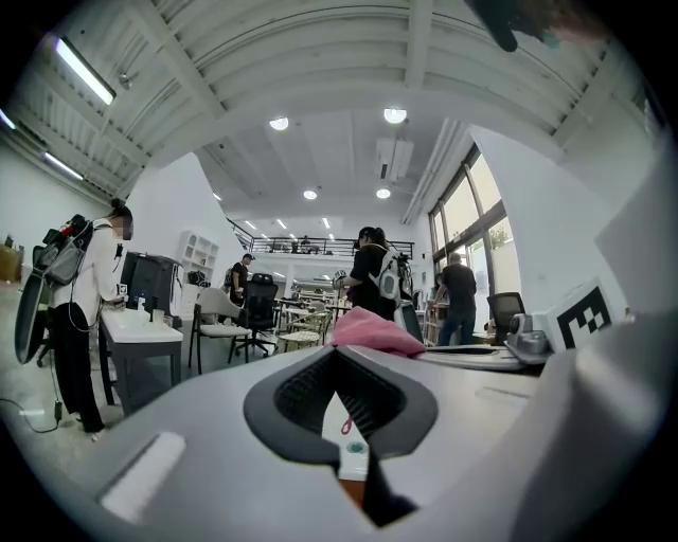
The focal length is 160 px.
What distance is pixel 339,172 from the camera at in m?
5.57

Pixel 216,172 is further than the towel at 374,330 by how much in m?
5.23

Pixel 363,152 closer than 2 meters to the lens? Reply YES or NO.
NO.

